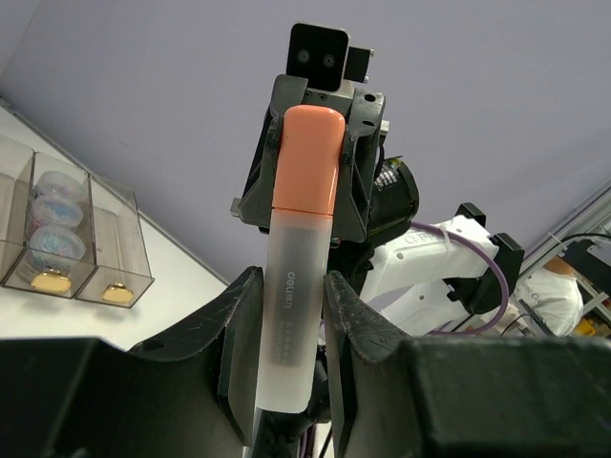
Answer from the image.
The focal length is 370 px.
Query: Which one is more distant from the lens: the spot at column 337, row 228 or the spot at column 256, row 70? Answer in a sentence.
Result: When the spot at column 337, row 228 and the spot at column 256, row 70 are compared by camera distance, the farther is the spot at column 256, row 70.
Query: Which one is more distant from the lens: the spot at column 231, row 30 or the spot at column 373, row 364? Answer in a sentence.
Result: When the spot at column 231, row 30 and the spot at column 373, row 364 are compared by camera distance, the farther is the spot at column 231, row 30.
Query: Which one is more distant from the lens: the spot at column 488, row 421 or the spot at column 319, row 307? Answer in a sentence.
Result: When the spot at column 488, row 421 and the spot at column 319, row 307 are compared by camera distance, the farther is the spot at column 319, row 307.
